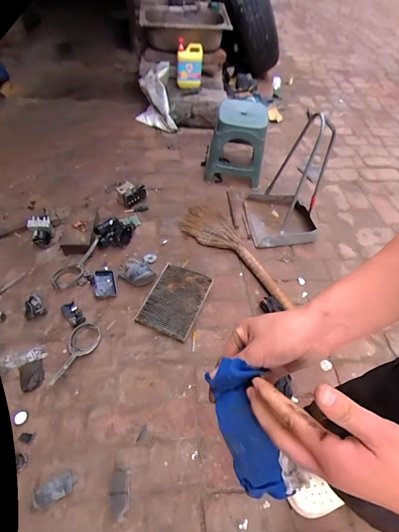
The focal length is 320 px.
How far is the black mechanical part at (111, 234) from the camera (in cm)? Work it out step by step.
Edge pixels: (93, 229), (135, 229)
True size ≈ 17.6 cm
Size in pixels = 135 − 93 = 42 px
Distance from the camera = focal length × true size / size in pixels = 320 × 17.6 / 42 = 134.1 cm
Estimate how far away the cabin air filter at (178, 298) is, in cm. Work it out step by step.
Edge pixels: (188, 269), (158, 332)
True size ≈ 26.3 cm
Size in pixels = √((188 − 158)² + (332 − 269)²) = 70 px
Distance from the camera = focal length × true size / size in pixels = 320 × 26.3 / 70 = 120.2 cm
